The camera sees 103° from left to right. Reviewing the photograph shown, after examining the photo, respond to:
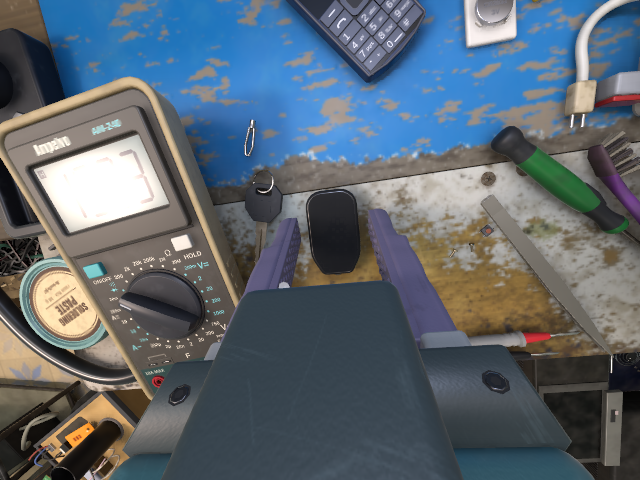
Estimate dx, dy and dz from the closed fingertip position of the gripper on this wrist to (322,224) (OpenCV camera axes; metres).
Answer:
(-0.007, -0.001, 0.001)

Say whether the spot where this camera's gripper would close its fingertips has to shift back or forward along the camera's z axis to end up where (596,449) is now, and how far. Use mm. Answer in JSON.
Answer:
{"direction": "forward", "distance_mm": 570}

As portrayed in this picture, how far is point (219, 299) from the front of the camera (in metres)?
0.15

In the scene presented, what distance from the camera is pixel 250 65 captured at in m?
0.17

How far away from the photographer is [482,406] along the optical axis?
1.88 inches

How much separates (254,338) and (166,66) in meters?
0.21

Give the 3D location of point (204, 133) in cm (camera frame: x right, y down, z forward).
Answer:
(-8.0, -7.4, 17.9)

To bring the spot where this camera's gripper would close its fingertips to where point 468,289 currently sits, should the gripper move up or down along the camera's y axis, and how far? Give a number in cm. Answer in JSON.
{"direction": "down", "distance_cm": 4.5}

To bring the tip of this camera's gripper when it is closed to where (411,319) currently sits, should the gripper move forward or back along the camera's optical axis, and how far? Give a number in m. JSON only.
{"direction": "back", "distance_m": 0.087}

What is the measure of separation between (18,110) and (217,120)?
0.13 meters

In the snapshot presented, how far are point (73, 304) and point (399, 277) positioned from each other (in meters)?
0.23

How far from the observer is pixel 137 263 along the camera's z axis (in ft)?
0.49

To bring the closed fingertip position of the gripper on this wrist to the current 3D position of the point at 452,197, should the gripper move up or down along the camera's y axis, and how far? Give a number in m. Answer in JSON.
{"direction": "up", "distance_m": 0.019}

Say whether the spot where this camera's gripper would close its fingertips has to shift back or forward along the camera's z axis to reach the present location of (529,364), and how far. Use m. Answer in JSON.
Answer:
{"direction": "forward", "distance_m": 0.569}

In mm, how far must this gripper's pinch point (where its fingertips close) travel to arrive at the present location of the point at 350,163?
44

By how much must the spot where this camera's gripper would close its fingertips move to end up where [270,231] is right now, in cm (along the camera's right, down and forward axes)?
(-4.5, 0.4, 1.8)

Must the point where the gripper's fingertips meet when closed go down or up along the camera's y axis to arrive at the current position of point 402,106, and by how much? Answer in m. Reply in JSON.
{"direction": "up", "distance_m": 0.076}

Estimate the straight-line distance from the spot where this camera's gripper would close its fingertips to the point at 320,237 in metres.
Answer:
0.01

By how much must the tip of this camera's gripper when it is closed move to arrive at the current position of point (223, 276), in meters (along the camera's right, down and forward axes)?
(-0.064, 0.031, -0.021)

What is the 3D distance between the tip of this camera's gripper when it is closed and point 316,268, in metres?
0.04
